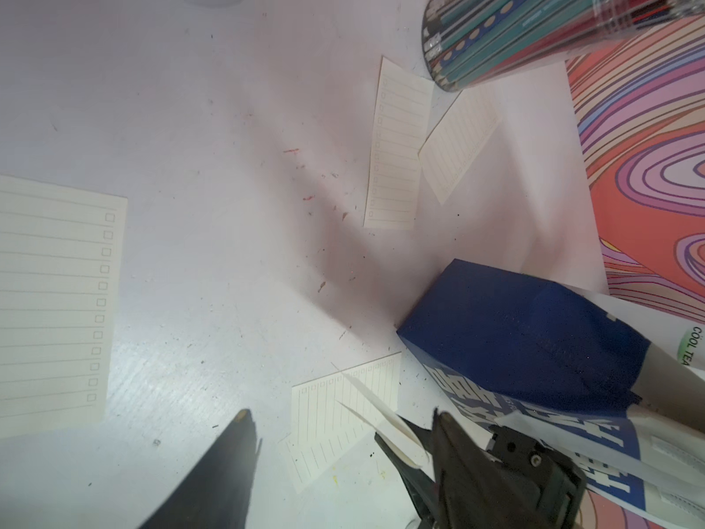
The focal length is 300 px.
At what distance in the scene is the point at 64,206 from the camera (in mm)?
161

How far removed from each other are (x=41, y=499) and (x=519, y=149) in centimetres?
57.0

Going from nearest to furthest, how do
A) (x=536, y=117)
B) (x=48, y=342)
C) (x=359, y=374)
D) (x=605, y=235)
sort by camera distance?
1. (x=48, y=342)
2. (x=359, y=374)
3. (x=536, y=117)
4. (x=605, y=235)

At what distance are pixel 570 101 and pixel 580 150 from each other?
0.097 meters

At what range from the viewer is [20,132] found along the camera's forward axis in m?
0.146

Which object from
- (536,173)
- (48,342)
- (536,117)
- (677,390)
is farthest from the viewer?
(536,173)

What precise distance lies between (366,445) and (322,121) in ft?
1.077

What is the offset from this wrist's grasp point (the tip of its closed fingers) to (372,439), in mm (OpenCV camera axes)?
(26, 144, 257)

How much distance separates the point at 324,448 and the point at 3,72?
1.154 ft

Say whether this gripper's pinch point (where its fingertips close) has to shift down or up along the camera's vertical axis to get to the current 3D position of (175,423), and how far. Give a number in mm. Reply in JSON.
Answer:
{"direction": "down", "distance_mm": 63}

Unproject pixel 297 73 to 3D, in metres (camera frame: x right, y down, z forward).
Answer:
(-0.042, -0.137, 0.222)

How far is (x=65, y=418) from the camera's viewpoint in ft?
0.587

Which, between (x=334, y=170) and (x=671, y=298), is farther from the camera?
(x=671, y=298)

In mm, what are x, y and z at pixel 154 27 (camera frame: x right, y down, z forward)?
(-118, -132, 169)

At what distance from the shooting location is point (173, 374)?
8.31 inches

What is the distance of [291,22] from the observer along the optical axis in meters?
0.213

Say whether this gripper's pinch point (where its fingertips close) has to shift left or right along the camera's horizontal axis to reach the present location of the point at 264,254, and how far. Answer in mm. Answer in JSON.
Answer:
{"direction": "left", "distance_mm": 67}

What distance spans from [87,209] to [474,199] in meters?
0.380

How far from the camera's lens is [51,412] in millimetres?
174

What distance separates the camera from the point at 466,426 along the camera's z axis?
1.572 ft

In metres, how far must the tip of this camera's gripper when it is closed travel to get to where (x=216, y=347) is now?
0.166

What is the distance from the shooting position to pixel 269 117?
0.711ft

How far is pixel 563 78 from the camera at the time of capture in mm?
454

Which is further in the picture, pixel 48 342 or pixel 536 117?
pixel 536 117

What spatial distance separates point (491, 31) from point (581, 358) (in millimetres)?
252

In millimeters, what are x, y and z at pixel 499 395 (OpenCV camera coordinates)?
(122, 102, 253)
